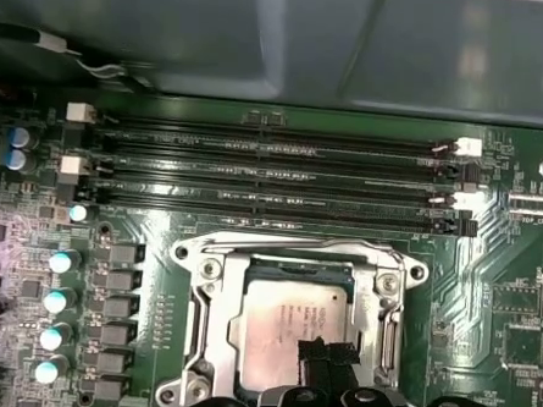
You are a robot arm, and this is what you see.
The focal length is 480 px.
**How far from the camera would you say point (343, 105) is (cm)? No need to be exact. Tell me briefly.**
Roughly 19 cm from the viewpoint.

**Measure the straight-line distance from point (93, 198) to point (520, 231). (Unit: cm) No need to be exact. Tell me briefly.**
Roughly 17 cm.

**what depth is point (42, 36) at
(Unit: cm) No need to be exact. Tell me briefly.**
Somewhere near 15 cm.

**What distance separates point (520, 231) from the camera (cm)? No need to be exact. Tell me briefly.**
19 cm from the camera.

